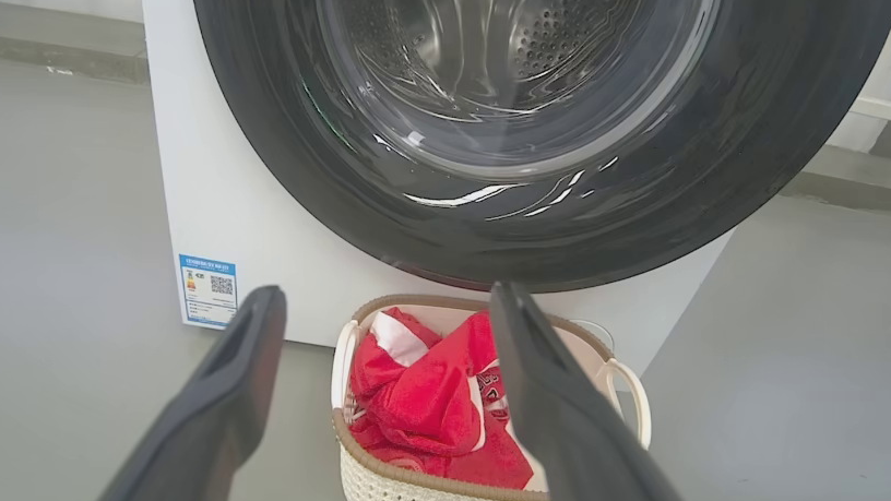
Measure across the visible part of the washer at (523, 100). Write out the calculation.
Physical span ≈ 57.2 cm
Opposite edges: (154, 100), (851, 100)
Apparent span = 851 - 154 = 697 px
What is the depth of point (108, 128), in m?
1.15
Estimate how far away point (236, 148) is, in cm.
54.5
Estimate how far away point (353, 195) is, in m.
0.52
